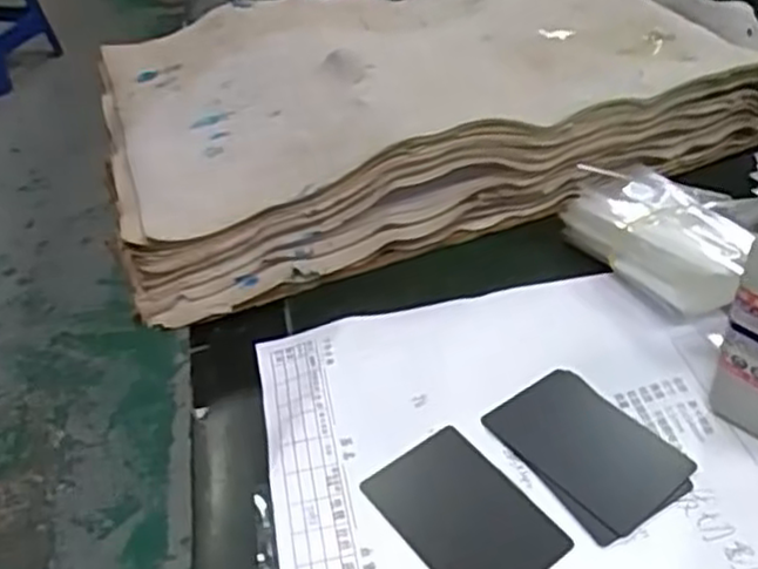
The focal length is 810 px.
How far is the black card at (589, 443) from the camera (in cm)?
38.0
